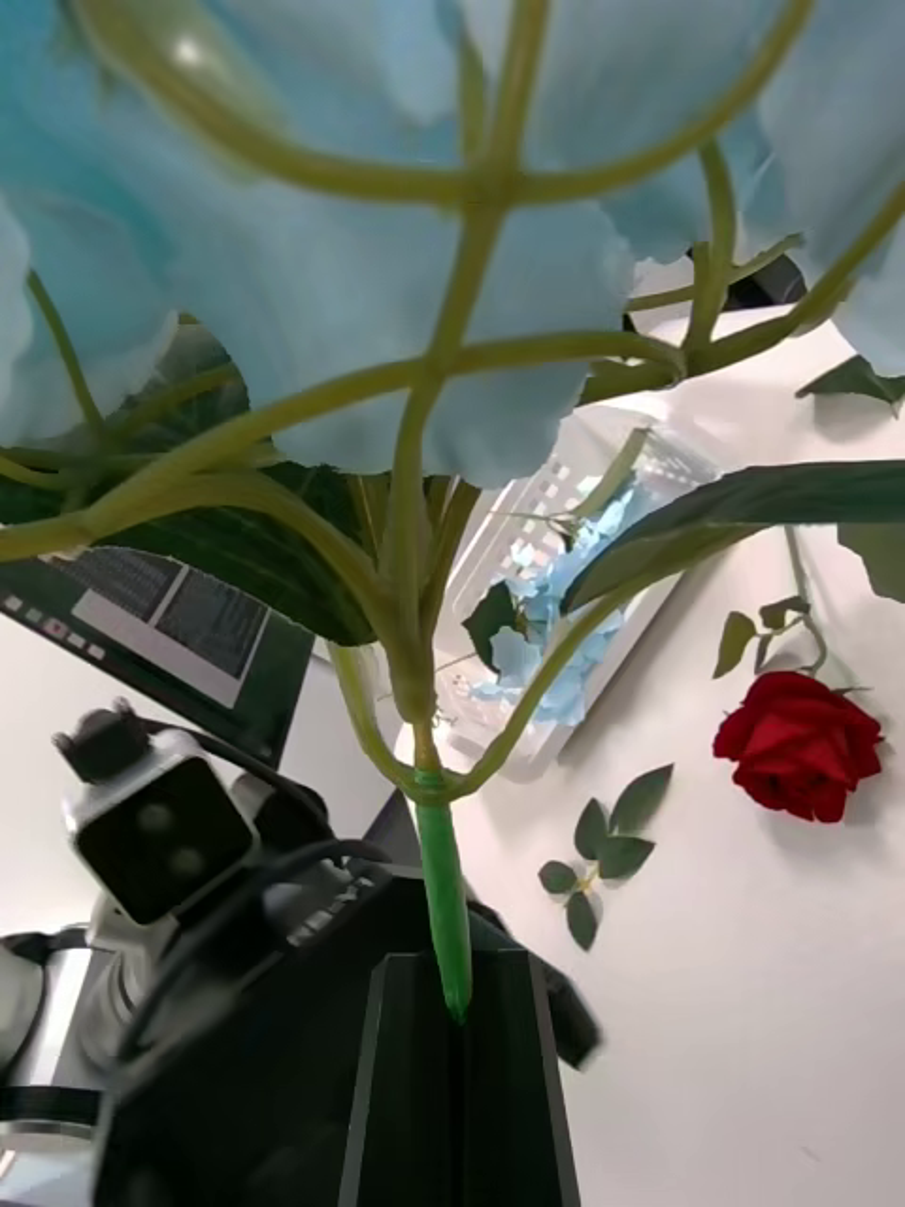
If someone looks at this photo as it is, which side, right or left, should they search for the stem near [800, 572]?
Options: right | left
-> right
If you sort the red rose near [806, 747] and the green leaf near [641, 798] by x ascending, which is at index 0, the green leaf near [641, 798] or the red rose near [806, 747]?
Options: the red rose | the green leaf
-> the green leaf
Would a coin placed midway between the small sprig near [604, 843] and the red rose near [806, 747] be on the right of the red rose near [806, 747] in the photo?
Options: no | yes
-> no
A robot computes the horizontal offset from the green leaf near [641, 798] to the stem near [800, 572] in image pixels, with x increasing rightward. Is that offset negative or positive?
Options: negative | positive
-> positive
Which of the image's two halves, right or left, should you print if you want the small sprig near [604, 843] out of the print?
Options: left | right
-> left
